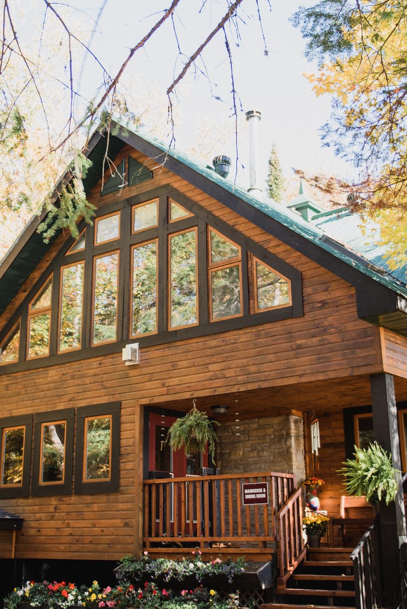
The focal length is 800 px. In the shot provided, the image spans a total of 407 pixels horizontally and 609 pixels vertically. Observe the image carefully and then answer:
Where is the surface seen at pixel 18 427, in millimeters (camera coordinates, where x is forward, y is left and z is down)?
(14320, 3295, 2174)

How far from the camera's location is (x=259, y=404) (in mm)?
12663

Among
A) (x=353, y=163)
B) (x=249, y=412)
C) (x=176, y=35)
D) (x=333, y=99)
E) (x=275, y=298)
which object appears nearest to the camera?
(x=176, y=35)

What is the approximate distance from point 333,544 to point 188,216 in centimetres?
543

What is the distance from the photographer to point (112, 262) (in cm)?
1371

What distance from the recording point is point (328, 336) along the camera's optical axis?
10.5 metres

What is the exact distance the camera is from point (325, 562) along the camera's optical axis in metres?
10.4

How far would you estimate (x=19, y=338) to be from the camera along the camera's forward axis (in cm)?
1474

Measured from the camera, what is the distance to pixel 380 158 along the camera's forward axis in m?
6.83

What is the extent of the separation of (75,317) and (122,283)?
3.93 feet

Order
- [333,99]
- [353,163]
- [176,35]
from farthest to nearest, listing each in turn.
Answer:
[333,99] → [353,163] → [176,35]

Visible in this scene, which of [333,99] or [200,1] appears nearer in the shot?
[200,1]

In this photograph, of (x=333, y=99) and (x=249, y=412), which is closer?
(x=333, y=99)

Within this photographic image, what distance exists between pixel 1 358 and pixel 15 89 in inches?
405

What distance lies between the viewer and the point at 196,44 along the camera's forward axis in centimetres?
427

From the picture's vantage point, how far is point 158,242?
512 inches

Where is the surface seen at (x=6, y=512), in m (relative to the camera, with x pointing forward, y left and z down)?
(14.00, 3.40, 3.59)

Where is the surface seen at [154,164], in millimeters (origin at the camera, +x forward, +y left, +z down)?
(13177, 813, -2334)

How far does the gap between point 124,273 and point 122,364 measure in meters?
1.54

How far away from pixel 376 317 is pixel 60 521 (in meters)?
6.49

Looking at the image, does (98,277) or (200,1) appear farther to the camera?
(98,277)

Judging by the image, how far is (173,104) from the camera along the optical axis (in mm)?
4518

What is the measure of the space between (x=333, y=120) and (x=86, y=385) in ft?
25.3
